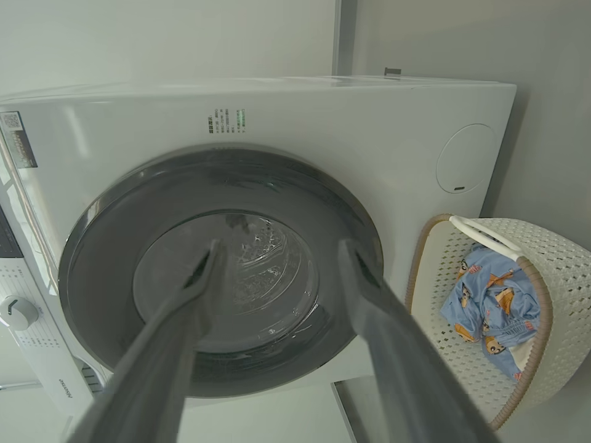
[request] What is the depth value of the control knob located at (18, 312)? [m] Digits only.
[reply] 0.391
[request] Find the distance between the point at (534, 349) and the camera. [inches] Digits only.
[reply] 12.6
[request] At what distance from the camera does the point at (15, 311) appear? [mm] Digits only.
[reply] 391
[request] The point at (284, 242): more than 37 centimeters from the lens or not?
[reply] Yes.
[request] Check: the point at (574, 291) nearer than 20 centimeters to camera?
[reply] No.
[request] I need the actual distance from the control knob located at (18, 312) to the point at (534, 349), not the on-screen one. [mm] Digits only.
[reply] 661
